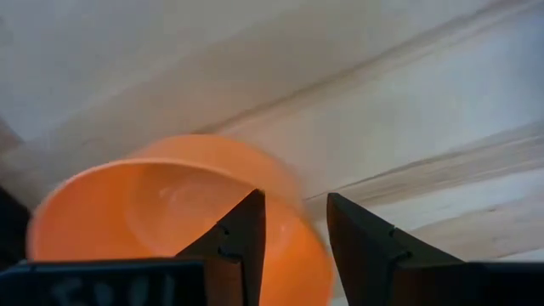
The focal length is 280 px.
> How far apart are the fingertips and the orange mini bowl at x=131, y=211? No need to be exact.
9 centimetres.
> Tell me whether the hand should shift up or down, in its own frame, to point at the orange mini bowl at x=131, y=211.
Down.
